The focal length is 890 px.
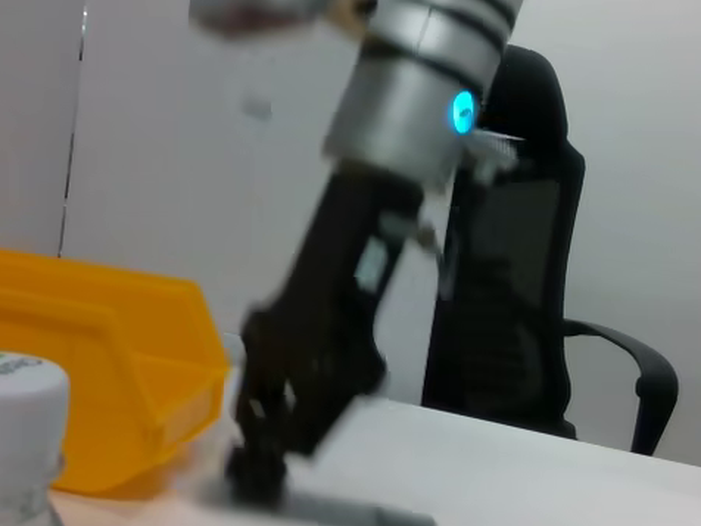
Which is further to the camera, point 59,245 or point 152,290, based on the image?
point 59,245

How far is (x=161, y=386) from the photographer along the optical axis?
0.634m

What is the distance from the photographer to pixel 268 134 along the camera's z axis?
88.5 centimetres

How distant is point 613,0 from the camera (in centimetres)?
241.0

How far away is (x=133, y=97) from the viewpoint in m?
0.898

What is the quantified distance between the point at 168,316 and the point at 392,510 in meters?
0.205

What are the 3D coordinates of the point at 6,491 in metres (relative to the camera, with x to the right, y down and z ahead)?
(-0.065, 0.043, 0.170)

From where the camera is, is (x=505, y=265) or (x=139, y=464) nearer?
(x=139, y=464)

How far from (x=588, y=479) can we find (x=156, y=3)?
593 mm

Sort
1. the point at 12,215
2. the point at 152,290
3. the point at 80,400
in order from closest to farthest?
the point at 80,400, the point at 152,290, the point at 12,215

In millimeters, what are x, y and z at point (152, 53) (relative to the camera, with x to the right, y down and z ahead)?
(-199, -211, 889)

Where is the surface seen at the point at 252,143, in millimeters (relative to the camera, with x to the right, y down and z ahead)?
(-98, -119, 888)

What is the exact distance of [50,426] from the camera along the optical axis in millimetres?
174

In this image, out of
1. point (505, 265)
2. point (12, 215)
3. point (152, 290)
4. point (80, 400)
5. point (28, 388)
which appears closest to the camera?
point (28, 388)

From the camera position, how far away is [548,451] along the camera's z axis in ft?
2.538

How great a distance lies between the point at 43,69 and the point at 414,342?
17.44 inches

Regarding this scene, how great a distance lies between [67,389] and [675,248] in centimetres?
248.0

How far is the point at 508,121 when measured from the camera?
1.929 meters

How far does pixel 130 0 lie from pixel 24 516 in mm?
791

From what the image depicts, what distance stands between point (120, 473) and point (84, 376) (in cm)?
6.3

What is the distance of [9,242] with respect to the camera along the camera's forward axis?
82.3 centimetres

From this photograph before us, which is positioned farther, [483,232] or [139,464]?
[483,232]

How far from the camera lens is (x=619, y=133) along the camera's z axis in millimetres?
2455
